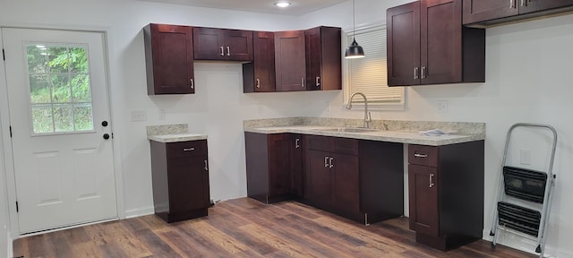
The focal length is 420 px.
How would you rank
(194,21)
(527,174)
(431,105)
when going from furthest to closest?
(194,21)
(431,105)
(527,174)

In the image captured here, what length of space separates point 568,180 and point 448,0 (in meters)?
1.57

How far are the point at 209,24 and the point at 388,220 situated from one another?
9.51ft

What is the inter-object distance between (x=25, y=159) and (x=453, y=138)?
3.79 m

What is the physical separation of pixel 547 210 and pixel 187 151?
3.13 metres

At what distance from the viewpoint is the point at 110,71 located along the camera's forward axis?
4.25 meters

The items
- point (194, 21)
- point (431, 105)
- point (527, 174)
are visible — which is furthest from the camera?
point (194, 21)

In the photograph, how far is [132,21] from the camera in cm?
438

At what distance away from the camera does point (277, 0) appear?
4.56 metres

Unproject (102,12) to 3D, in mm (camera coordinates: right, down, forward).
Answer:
(-1841, -1160, 4215)

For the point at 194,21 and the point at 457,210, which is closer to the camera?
the point at 457,210

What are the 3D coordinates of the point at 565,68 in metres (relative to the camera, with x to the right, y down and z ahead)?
(1.94, -0.42, 2.93)

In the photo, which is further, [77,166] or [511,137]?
[77,166]

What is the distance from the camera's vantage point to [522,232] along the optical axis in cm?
317

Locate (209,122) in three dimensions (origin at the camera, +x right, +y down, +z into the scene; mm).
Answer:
(-895, -79, 4926)

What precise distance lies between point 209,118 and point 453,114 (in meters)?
2.66

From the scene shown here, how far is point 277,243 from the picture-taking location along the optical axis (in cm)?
357

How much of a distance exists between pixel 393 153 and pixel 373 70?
3.10ft

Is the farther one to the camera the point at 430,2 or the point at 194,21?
the point at 194,21

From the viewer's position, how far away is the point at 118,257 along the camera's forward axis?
11.0 ft

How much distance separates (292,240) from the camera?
143 inches

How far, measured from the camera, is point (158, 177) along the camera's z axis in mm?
4352

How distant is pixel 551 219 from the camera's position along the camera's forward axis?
3.09 m
